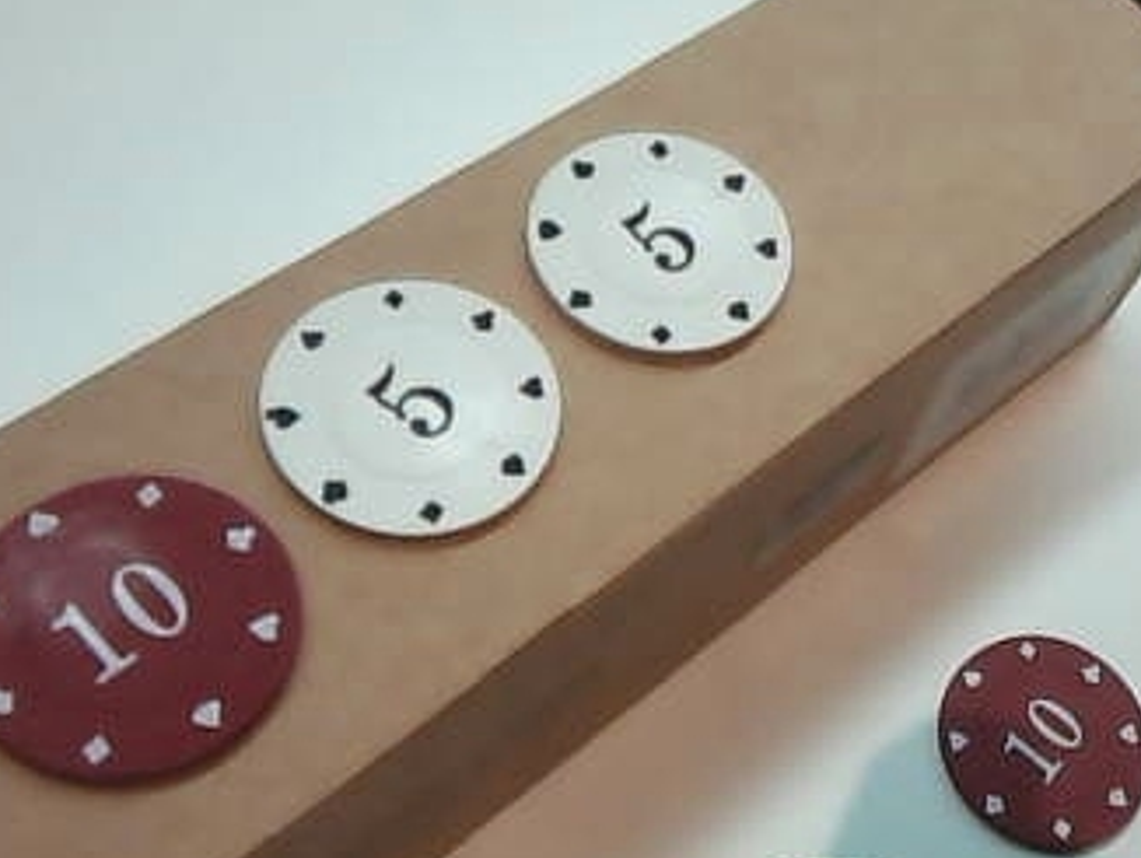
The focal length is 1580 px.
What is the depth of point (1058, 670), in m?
0.286
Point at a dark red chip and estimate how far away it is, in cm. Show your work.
Position in the image: (127, 625)
Endpoints: (126, 478), (126, 779)
Size in the image = 779 - 478 = 301 px
Real size ≈ 3.8 cm
Depth = focal length * real size / size in the image = 1580 * 3.8 / 301 = 19.9 cm
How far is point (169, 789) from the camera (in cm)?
18.3
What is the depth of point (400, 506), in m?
0.203
